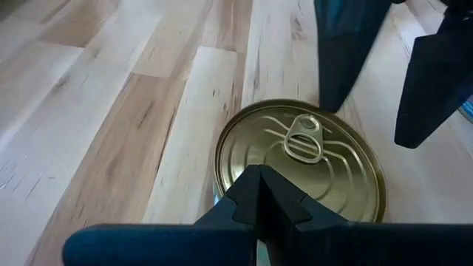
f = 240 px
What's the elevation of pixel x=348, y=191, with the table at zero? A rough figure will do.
about 3 cm

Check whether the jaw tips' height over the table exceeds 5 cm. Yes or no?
no

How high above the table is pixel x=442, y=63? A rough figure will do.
about 7 cm

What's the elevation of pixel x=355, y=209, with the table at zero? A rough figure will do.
about 3 cm

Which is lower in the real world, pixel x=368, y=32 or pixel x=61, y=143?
pixel x=61, y=143

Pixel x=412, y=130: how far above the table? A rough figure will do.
about 4 cm

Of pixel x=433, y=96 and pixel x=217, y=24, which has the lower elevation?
pixel x=217, y=24

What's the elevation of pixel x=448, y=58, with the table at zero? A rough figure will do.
about 7 cm

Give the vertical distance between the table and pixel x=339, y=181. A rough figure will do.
about 3 cm

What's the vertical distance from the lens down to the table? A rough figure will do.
about 13 cm

